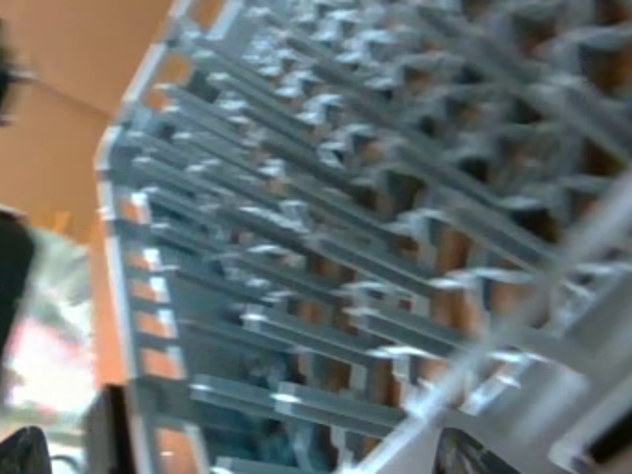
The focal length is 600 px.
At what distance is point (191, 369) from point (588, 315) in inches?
10.62

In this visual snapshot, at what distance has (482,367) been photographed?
0.19m

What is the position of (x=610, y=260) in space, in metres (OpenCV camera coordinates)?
(0.086, 0.007, 0.190)

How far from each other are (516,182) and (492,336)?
14.5cm

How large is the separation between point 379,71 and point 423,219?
5.46 inches

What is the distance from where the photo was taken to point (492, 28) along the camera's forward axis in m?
0.36

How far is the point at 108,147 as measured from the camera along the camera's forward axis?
588 millimetres

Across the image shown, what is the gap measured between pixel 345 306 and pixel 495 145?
0.13m

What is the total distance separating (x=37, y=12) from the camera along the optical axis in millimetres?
688

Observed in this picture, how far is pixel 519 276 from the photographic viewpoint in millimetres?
290

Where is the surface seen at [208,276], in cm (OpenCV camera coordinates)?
(-7.7, 2.8, 42.2)

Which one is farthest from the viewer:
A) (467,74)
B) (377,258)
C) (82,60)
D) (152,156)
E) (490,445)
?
(82,60)

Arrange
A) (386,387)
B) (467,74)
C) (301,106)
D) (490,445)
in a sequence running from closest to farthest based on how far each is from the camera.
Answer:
1. (490,445)
2. (386,387)
3. (467,74)
4. (301,106)

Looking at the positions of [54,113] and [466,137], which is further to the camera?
[54,113]

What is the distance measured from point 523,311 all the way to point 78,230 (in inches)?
32.16

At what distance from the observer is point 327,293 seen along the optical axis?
375 millimetres

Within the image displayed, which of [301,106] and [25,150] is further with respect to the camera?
[25,150]

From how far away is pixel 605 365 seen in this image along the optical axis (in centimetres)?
20.6

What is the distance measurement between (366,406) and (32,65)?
2.128ft

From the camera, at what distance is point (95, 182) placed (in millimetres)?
841

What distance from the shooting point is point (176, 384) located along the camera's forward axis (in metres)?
0.38

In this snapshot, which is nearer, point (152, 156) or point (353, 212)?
point (353, 212)

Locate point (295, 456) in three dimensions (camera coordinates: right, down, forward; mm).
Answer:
(-13, 130, 354)
